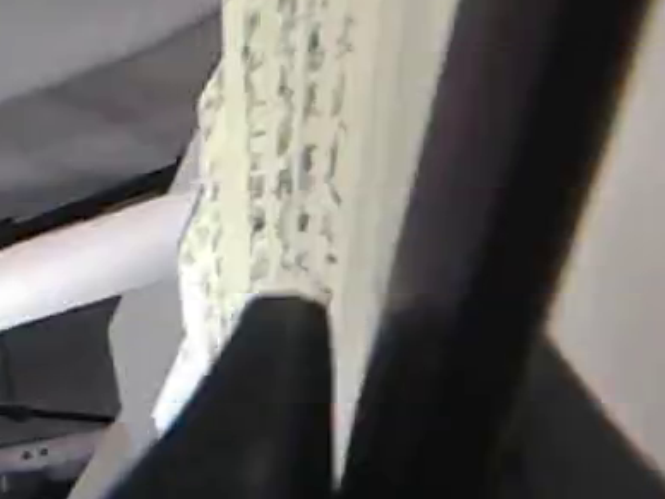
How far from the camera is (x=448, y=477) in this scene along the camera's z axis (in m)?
0.097

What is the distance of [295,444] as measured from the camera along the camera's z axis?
9.5cm

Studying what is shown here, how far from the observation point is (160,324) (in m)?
1.127

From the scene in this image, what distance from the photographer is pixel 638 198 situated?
0.479 metres

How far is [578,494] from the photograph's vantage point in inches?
3.39

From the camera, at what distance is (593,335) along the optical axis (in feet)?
1.709

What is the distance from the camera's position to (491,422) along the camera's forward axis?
9.6cm
